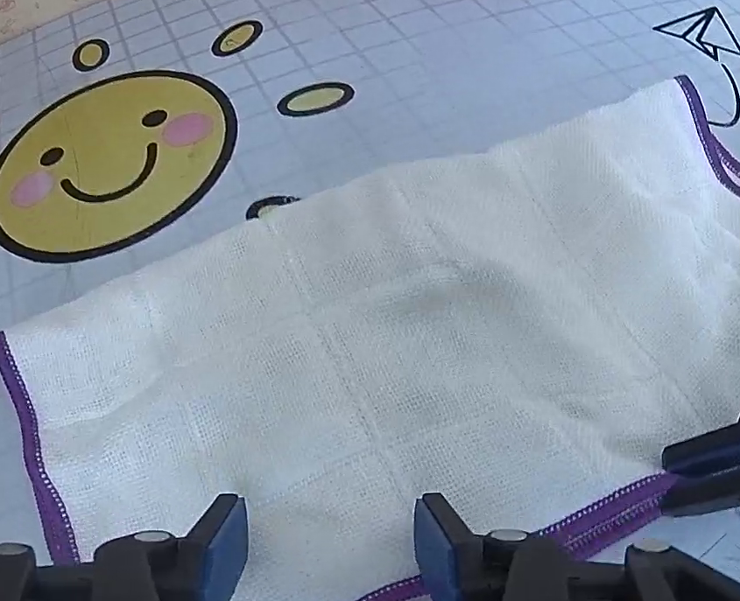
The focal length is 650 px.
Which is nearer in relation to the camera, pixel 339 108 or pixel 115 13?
pixel 339 108

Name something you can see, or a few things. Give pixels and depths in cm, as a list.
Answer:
- white towel (421, 325): 19.4 cm
- worktop (465, 19): 30.5 cm

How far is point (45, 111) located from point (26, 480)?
0.193 m

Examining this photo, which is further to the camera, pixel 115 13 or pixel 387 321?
pixel 115 13

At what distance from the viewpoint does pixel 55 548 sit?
6.14 inches

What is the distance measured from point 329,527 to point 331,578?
1.4cm

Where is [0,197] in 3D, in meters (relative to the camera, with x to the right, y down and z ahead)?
(-0.162, -0.049, 0.254)

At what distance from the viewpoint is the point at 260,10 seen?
32.1 centimetres

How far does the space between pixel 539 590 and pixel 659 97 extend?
229mm

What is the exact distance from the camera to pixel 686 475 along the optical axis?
155 millimetres

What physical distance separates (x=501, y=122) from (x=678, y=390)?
134 millimetres

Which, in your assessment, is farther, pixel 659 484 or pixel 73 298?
pixel 73 298

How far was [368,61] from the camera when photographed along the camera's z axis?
28.8cm

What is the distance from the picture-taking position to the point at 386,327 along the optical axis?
195 millimetres

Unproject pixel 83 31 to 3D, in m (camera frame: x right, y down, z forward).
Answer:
(-0.162, -0.159, 0.328)

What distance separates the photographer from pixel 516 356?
186 mm

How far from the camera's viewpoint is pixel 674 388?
0.589 feet

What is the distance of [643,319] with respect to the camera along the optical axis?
193 mm
